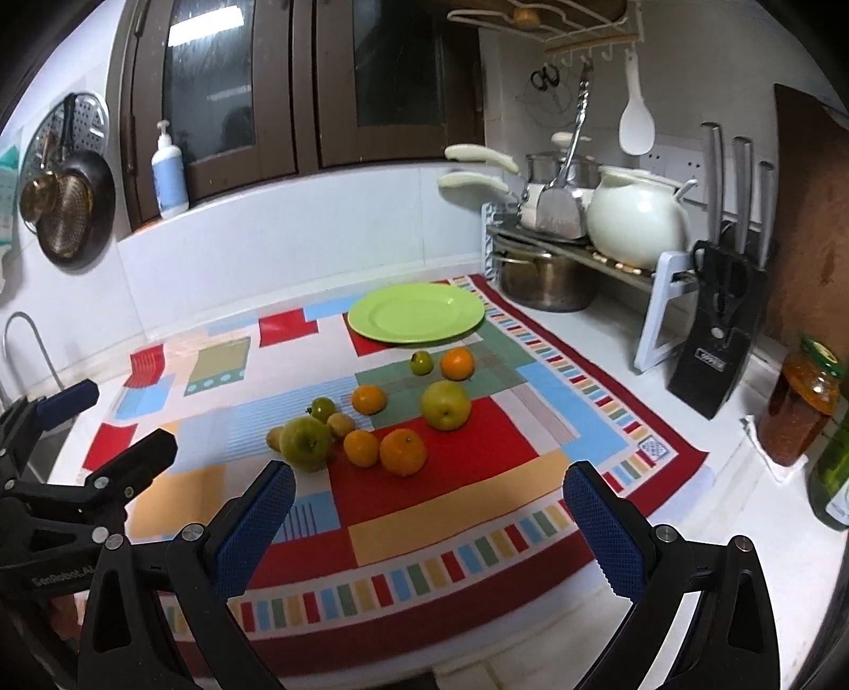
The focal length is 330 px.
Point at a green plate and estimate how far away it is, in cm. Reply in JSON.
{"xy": [414, 312], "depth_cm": 54.8}
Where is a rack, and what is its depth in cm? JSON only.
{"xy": [673, 278], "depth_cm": 31.4}
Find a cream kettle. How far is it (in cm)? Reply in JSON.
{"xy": [638, 219], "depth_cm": 31.1}
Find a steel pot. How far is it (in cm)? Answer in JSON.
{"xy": [537, 278], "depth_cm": 52.1}
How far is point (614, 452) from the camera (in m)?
0.281
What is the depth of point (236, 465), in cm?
28.6
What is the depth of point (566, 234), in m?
0.443
